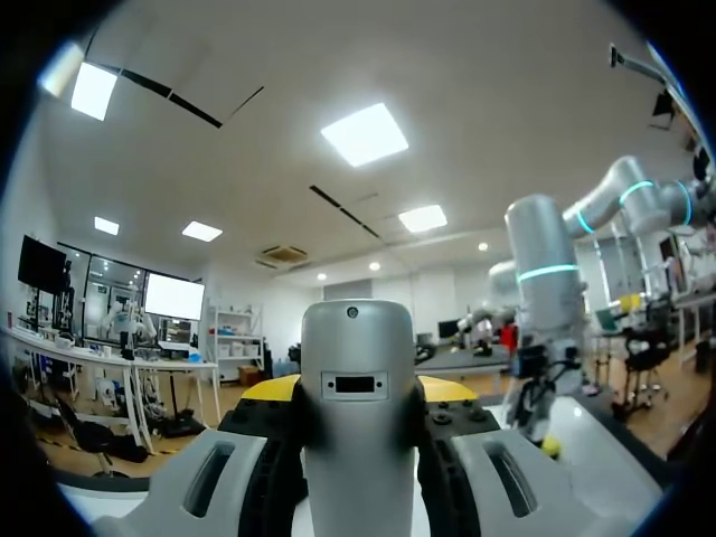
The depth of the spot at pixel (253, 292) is 4.94 meters.
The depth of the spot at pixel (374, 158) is 2.08 meters.
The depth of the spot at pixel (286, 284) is 5.62 meters.
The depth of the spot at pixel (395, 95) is 1.46 meters.
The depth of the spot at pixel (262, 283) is 5.15 meters.
